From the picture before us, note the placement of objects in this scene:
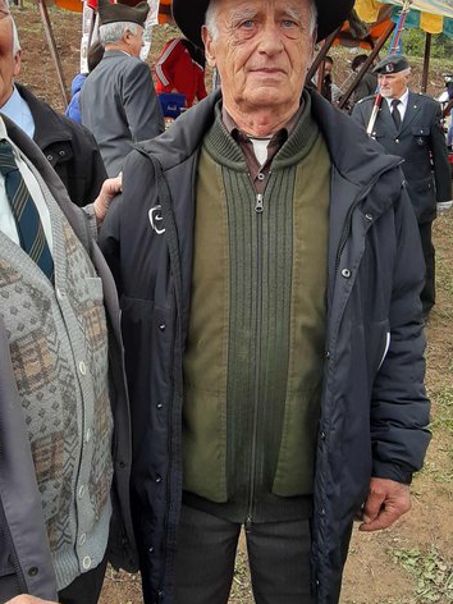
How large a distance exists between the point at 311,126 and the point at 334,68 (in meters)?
17.8

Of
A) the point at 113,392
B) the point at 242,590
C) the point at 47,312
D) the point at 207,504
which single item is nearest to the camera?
the point at 47,312

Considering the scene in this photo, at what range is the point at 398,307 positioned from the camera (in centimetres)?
182

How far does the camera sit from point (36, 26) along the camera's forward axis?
52.2 feet

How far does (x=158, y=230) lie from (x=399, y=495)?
3.33ft

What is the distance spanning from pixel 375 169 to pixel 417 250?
0.30 metres

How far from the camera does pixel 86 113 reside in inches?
163

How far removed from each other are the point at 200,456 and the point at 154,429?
173 millimetres

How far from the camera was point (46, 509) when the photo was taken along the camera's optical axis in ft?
4.38

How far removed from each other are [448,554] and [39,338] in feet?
9.19

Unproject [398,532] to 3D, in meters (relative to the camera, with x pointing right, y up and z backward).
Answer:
(0.86, -1.15, -3.45)

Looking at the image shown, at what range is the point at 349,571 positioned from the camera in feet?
10.5

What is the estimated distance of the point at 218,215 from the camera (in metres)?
1.67

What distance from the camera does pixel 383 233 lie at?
1.67 meters

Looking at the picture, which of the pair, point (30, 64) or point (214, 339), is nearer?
point (214, 339)

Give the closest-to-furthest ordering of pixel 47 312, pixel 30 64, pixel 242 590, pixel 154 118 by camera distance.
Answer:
pixel 47 312, pixel 242 590, pixel 154 118, pixel 30 64

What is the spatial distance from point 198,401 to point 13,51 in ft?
3.34

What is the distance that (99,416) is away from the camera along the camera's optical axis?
4.65ft

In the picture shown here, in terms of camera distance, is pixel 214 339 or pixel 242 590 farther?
pixel 242 590

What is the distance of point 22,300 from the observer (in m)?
1.18

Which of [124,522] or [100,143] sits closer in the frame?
[124,522]

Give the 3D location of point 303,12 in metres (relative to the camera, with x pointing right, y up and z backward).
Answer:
(0.22, 0.81, -1.67)

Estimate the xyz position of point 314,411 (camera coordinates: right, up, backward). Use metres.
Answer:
(0.23, -0.29, -1.76)
